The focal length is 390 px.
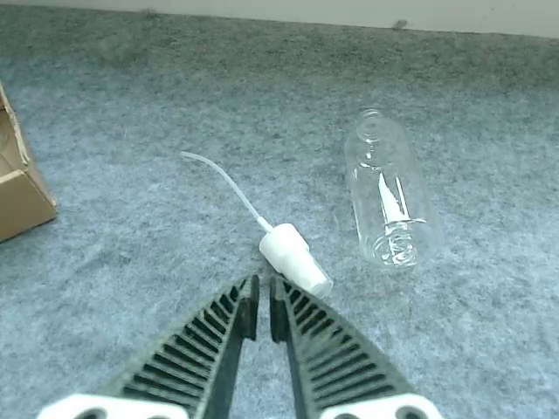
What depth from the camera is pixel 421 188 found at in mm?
255

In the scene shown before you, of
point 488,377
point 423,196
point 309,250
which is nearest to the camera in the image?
point 488,377

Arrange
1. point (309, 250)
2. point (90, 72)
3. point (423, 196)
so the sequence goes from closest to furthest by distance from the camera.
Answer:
point (309, 250) < point (423, 196) < point (90, 72)

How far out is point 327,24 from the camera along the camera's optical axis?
1.315 ft

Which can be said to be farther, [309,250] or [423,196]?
[423,196]

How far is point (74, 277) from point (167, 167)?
0.306 feet

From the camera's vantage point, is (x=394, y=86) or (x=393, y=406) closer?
(x=393, y=406)

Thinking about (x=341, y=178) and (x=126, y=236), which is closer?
(x=126, y=236)

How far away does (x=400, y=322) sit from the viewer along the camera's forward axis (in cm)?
19.7

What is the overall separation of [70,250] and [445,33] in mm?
368

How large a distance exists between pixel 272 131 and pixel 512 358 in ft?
0.679

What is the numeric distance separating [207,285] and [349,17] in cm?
31.6

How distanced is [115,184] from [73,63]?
18.0 centimetres

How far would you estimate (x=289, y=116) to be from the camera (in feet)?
1.008

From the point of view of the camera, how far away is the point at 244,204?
25.0 centimetres

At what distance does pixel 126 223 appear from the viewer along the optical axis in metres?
0.243

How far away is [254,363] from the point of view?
18.6cm

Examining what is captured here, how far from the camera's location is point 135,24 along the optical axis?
0.415 metres

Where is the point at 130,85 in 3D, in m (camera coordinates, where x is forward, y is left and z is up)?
(0.341, 0.137, 0.107)

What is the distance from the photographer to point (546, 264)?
216mm

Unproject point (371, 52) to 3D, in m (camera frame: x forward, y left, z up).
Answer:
(0.363, -0.076, 0.145)

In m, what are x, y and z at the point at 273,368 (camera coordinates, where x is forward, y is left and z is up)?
(0.185, 0.007, -0.074)

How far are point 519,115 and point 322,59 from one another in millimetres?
169
